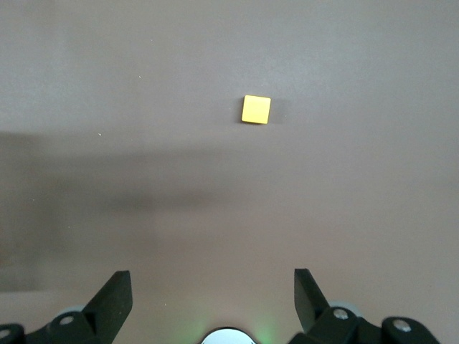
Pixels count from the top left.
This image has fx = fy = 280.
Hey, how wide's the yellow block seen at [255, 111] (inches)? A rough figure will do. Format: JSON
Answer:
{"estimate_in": 2}
